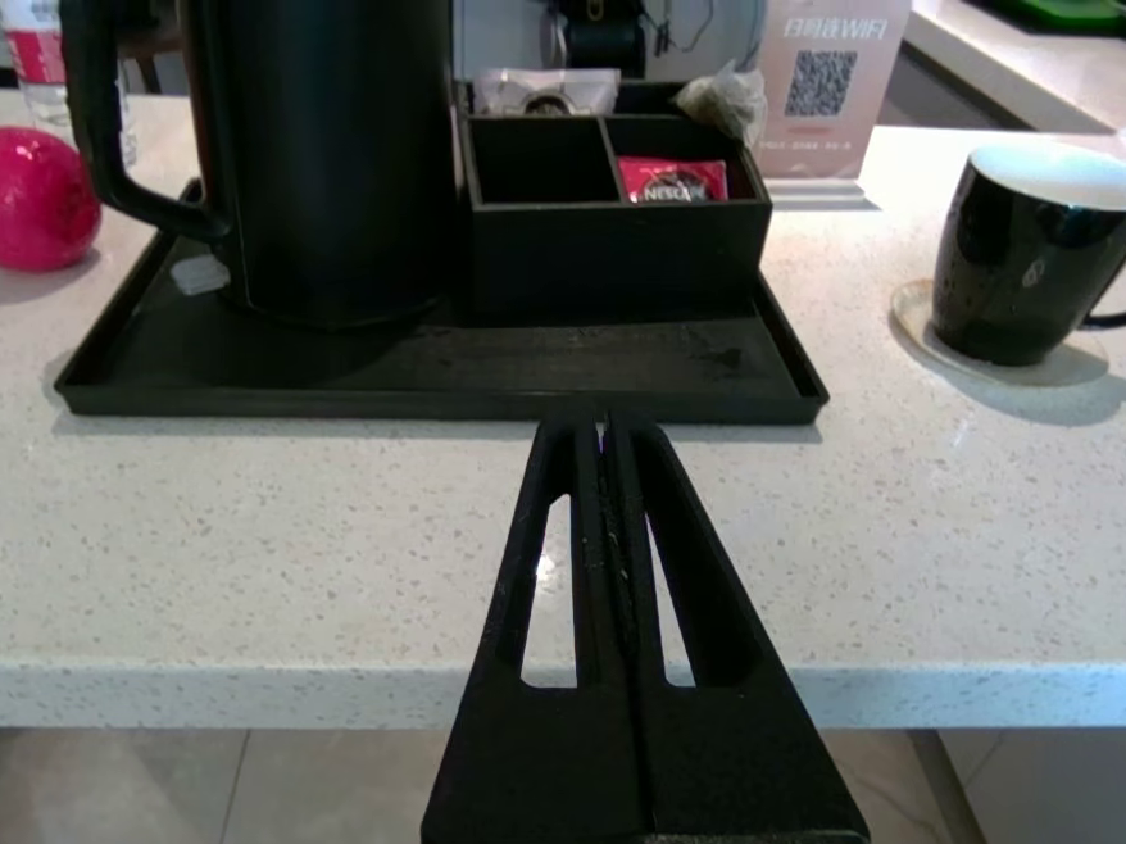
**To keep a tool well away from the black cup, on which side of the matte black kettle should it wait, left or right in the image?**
Left.

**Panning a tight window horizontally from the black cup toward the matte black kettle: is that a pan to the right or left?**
Left.

